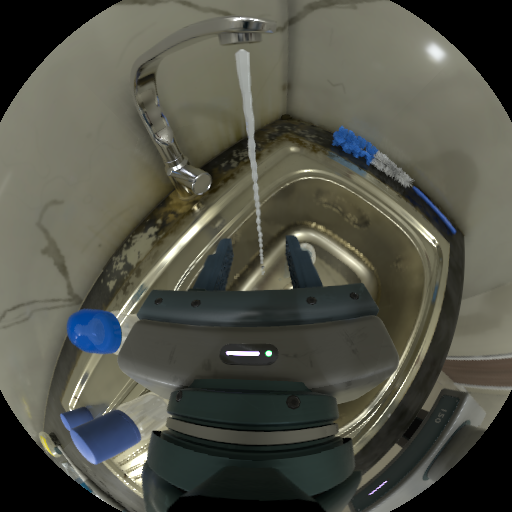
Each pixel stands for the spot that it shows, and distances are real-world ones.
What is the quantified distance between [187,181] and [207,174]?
30mm

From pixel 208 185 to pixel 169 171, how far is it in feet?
0.240

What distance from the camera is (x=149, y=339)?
0.177 ft

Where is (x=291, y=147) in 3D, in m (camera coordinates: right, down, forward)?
(0.077, -0.236, 0.323)

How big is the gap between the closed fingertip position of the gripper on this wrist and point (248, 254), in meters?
0.193

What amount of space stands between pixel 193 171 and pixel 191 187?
24mm

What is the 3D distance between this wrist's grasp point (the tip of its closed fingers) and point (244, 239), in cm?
14.4

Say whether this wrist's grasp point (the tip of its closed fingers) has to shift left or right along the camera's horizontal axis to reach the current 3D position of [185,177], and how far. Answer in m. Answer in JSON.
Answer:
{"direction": "left", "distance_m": 0.093}

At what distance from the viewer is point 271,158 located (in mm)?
309

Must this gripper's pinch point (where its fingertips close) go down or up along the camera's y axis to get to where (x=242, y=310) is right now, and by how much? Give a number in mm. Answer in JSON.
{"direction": "down", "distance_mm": 32}

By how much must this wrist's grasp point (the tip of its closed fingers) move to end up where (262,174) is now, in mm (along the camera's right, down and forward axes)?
(10, -143, 139)

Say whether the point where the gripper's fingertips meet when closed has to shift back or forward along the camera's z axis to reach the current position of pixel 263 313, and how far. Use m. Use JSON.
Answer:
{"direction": "back", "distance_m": 0.098}

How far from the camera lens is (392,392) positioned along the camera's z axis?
145mm

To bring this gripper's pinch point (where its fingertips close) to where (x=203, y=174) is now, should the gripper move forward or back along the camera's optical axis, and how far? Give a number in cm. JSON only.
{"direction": "forward", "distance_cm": 5.0}

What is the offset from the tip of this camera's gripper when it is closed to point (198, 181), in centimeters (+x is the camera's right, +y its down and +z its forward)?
(-8.2, -9.3, 5.2)

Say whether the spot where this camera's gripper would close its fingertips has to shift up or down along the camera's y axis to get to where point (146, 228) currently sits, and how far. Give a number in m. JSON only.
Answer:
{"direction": "up", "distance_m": 0.039}

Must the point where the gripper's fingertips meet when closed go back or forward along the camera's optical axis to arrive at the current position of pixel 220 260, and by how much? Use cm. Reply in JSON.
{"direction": "back", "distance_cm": 3.7}

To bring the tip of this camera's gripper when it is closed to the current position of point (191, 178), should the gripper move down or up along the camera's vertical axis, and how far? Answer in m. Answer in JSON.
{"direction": "up", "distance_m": 0.094}

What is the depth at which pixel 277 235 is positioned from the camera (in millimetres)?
423

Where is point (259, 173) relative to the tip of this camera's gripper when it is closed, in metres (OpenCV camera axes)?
(0.004, -0.145, 0.137)
